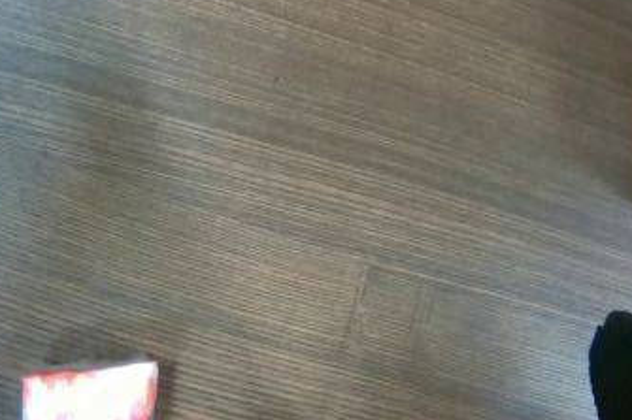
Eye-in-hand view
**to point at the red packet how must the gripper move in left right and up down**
left 3.0 inches, down 5.0 inches

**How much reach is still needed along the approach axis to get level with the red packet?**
approx. 3.7 inches

